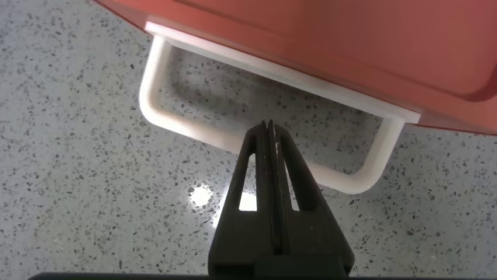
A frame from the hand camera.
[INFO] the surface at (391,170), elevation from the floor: 0 mm
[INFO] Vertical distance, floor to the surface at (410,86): 79 mm
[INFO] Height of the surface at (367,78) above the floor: 78 mm
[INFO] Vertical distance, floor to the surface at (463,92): 77 mm
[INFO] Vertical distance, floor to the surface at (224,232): 122 mm
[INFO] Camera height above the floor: 189 mm
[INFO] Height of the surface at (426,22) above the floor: 74 mm
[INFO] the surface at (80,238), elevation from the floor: 0 mm
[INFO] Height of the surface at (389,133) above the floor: 45 mm
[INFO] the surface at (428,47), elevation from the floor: 75 mm
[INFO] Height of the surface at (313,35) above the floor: 77 mm
